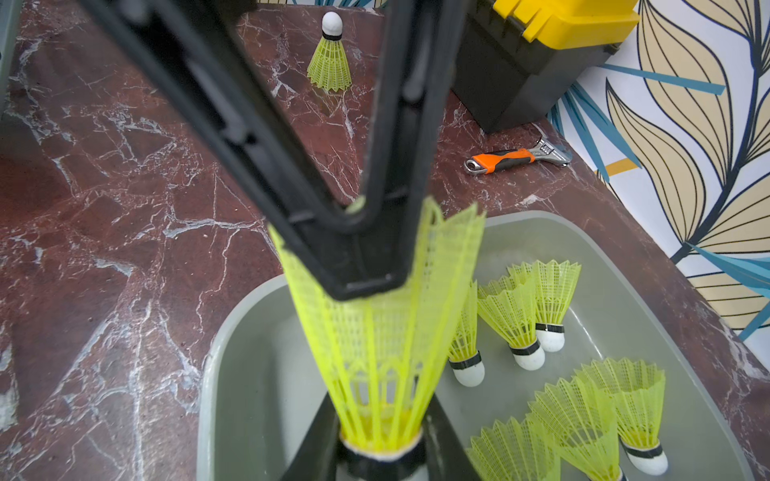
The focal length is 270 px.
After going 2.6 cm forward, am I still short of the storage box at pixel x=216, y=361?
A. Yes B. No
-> A
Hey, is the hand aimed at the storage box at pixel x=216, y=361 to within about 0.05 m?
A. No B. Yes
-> A
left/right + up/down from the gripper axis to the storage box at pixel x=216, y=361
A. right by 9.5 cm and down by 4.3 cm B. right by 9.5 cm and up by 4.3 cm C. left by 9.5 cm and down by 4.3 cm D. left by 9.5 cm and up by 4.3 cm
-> C
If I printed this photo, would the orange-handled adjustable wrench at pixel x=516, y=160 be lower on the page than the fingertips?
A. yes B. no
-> B
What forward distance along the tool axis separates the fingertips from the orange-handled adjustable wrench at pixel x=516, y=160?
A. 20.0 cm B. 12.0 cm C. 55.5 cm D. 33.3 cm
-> D
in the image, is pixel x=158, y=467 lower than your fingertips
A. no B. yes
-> B
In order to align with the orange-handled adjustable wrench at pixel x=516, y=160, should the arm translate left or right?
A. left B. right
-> B
